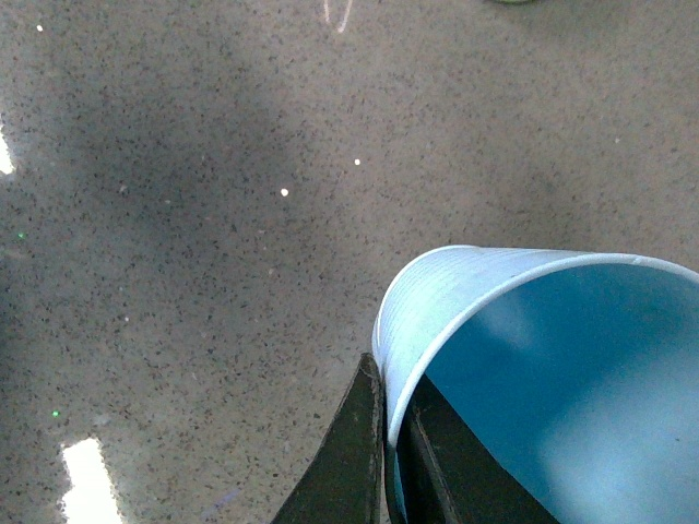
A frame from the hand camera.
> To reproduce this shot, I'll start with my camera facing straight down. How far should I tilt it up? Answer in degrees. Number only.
16
